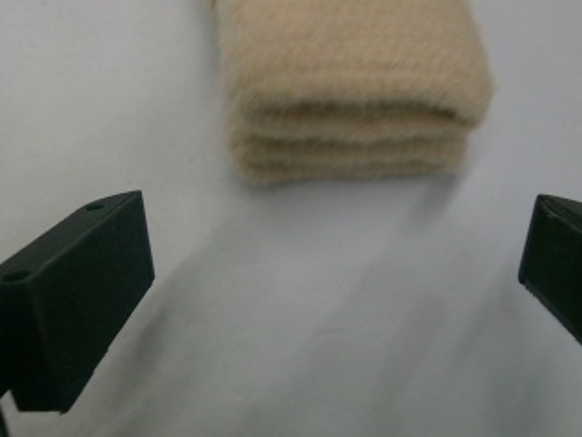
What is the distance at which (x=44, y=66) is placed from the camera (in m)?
0.14

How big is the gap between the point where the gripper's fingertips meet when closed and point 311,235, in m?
0.01

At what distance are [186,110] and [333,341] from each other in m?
0.09

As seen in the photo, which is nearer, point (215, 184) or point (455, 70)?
point (455, 70)

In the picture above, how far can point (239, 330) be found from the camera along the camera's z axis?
10.9 cm

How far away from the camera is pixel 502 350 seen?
0.354ft

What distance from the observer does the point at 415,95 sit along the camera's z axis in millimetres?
98

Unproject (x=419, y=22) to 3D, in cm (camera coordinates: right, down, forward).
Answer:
(3.3, -5.1, 10.0)

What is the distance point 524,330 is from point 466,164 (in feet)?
0.18

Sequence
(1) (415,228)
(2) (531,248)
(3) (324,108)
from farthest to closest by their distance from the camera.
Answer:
(1) (415,228) > (3) (324,108) > (2) (531,248)

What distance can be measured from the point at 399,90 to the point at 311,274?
0.06 m

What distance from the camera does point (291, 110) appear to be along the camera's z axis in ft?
0.33

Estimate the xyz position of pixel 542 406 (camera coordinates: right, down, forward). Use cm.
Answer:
(6.8, 5.1, 10.2)

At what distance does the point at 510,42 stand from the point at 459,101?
84 mm

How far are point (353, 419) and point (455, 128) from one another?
8.3 cm

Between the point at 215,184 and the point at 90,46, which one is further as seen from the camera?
the point at 90,46

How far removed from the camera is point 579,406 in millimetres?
102

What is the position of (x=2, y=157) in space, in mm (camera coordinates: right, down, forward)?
(-91, -19, 129)

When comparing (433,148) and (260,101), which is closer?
(260,101)

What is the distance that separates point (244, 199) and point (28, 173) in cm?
6.8

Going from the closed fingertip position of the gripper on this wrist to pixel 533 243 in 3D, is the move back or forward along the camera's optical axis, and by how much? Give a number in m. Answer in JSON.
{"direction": "back", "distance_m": 0.030}

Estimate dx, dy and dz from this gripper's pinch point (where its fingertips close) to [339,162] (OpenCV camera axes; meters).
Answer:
(-0.001, -0.018, 0.005)

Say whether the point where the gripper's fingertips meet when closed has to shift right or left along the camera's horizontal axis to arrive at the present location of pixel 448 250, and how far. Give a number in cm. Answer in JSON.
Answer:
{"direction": "right", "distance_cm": 3.3}

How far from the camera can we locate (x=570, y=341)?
4.29 inches

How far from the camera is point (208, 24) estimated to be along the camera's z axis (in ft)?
0.51

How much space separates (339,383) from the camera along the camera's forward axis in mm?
104

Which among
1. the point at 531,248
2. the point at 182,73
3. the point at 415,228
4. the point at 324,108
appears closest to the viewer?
the point at 531,248
